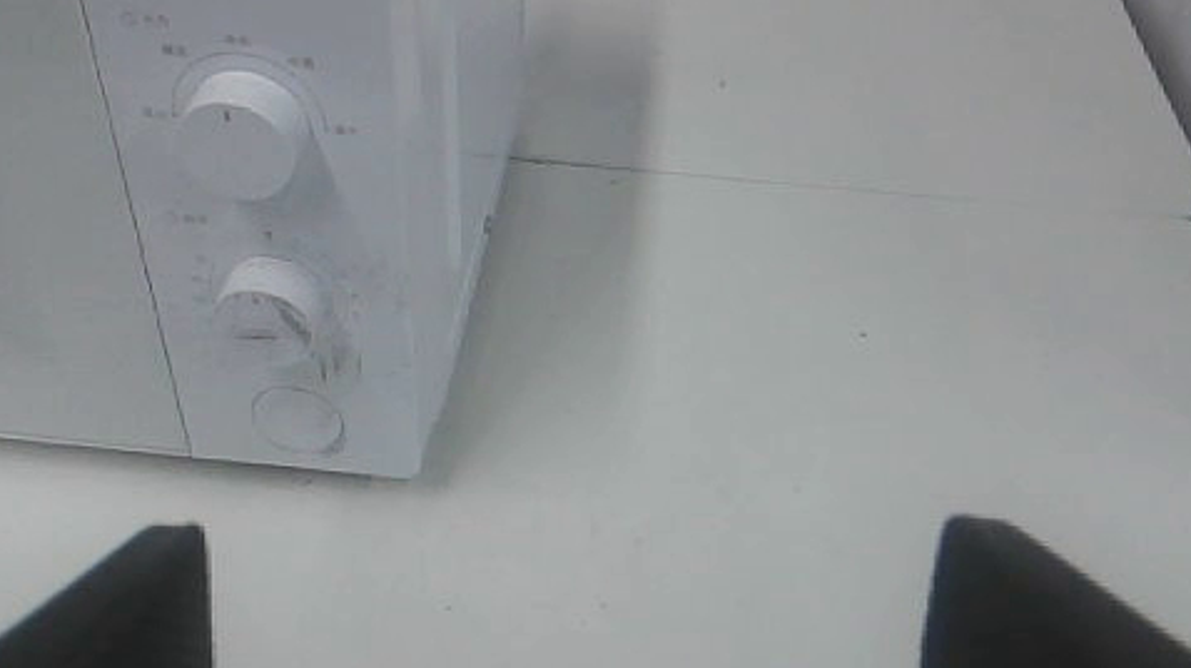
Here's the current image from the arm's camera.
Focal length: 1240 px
With axes x right, y down, z forward, give the vector in meters that goes from the camera to the round button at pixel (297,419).
=> (-0.105, 0.052, 0.480)
